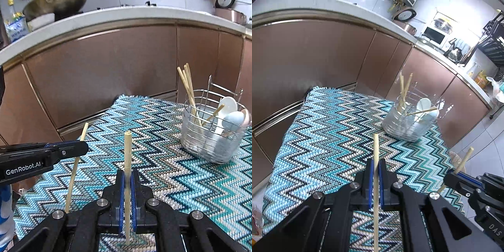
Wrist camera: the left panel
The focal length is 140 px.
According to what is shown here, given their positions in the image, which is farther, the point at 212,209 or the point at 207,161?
the point at 207,161

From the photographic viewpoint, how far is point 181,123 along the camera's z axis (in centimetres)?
39.5

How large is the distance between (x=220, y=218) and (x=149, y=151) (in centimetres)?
23.1

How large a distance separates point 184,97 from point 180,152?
0.46 m

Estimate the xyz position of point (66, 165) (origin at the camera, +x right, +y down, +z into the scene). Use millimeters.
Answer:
(-158, 103, 344)

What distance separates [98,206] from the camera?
0.233ft

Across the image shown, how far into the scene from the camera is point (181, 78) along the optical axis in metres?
0.26

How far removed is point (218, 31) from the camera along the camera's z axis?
1.597 feet

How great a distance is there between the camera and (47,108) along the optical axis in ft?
1.55

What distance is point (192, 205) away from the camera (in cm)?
22.3

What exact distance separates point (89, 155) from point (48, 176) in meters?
0.13

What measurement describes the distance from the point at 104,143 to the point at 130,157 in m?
0.27

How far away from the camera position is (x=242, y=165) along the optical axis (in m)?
0.26

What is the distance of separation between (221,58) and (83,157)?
83.4cm

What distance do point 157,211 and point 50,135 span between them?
57.3 centimetres

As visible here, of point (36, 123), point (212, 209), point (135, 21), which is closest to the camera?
point (212, 209)

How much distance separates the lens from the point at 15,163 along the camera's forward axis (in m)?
0.08

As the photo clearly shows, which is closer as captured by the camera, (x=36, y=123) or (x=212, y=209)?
(x=212, y=209)

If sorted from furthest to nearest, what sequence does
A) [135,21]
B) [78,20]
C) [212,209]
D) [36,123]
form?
[36,123]
[135,21]
[78,20]
[212,209]

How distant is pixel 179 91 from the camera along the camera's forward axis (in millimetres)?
651

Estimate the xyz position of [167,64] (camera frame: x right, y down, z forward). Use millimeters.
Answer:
(172, -258, 540)

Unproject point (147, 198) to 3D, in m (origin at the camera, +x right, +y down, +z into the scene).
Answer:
(0.014, 0.046, 0.081)

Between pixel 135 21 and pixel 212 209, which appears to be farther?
pixel 135 21
